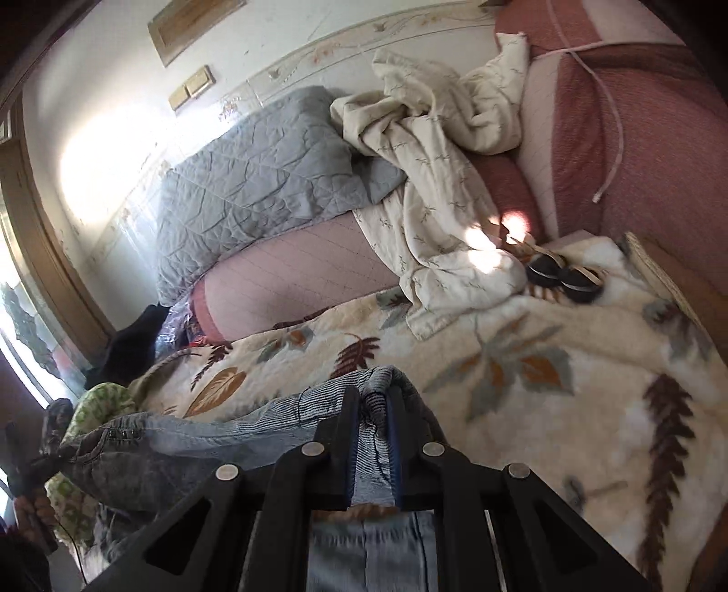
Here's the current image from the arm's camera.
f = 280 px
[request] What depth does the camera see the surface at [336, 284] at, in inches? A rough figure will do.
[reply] 20
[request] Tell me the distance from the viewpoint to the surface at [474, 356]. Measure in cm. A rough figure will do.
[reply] 30
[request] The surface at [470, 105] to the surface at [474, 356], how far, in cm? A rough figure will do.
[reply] 45
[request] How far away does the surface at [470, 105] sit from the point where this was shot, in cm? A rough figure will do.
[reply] 38
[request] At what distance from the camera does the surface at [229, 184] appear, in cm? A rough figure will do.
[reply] 46
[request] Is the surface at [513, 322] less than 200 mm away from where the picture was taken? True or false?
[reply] False
